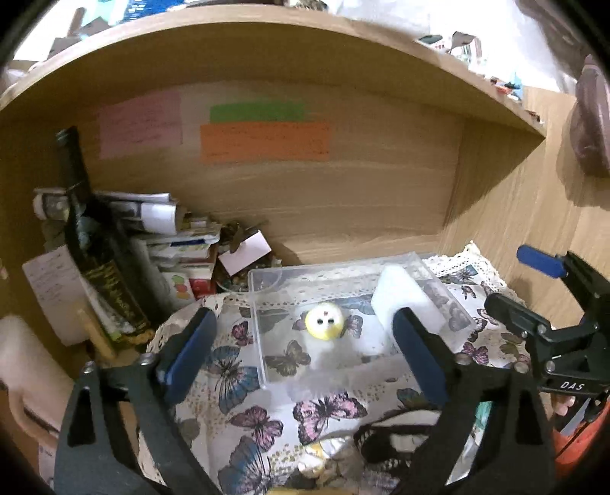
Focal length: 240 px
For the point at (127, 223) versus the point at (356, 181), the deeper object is the point at (356, 181).
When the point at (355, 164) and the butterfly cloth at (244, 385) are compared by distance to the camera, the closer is the butterfly cloth at (244, 385).
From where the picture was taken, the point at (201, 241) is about twenty-seven centimetres away.
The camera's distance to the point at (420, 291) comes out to twenty-six centimetres.
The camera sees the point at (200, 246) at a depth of twenty-six centimetres.
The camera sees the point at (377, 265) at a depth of thirty-four centimetres.
